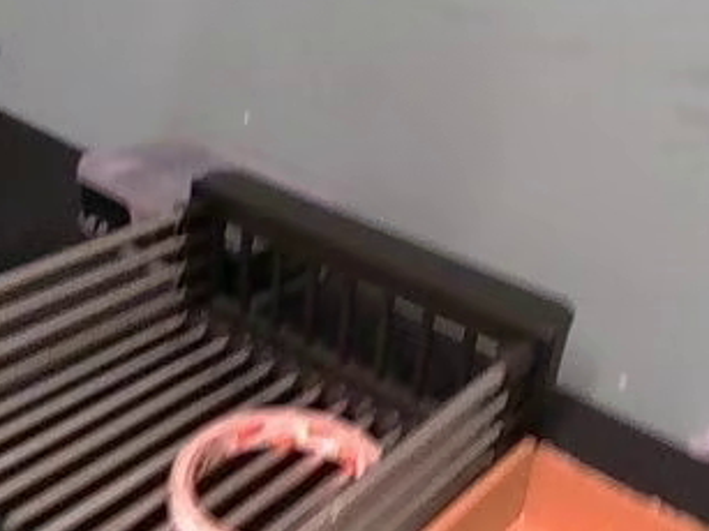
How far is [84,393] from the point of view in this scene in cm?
43.1

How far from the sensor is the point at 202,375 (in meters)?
0.453

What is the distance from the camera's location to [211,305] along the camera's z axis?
19.77 inches

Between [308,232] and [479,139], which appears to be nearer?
[308,232]

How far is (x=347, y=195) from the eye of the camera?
1.898ft

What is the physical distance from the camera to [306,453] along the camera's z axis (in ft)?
1.341

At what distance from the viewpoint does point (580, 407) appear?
47.1 cm

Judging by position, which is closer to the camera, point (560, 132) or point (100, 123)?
point (560, 132)

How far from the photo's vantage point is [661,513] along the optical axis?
0.344 metres

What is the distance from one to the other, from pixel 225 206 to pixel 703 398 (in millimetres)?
262

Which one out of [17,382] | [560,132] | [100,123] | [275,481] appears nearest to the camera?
[275,481]

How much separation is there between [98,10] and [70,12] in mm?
39

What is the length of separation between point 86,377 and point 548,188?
254mm

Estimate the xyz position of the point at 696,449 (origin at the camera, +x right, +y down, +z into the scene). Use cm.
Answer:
(17.4, 9.4, 45.7)

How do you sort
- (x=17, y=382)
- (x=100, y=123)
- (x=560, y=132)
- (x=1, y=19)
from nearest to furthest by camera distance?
(x=17, y=382) < (x=560, y=132) < (x=100, y=123) < (x=1, y=19)

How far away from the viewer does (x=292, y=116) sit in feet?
1.940

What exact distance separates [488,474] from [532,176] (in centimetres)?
18.4

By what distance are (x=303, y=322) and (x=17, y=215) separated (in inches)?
10.32

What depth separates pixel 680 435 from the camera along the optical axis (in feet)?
1.534

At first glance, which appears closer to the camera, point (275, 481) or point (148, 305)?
point (275, 481)

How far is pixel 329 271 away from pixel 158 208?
5.84 inches

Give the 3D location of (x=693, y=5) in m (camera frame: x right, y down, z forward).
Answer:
(0.148, -0.113, 0.398)

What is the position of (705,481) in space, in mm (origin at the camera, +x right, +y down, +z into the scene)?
(167, 103, 425)
